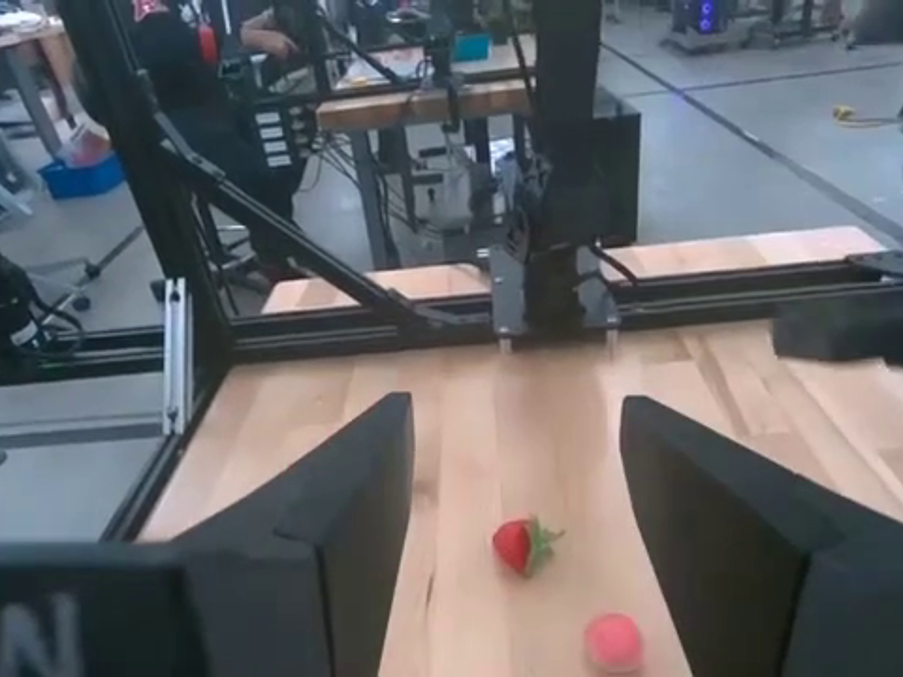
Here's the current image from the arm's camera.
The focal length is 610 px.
Prompt: to line up with the pink berry, should the gripper go left or right?
Response: Right.

Prompt: is the robot's gripper to the right of the strawberry at pixel [522, 538]? Write 1 for yes and 0 for no.
Response: 0

Prompt: Does a forward translation of 37cm leave the gripper's fingertips short of the point level with the pink berry? Write 1 for yes and 0 for no.
Response: 0

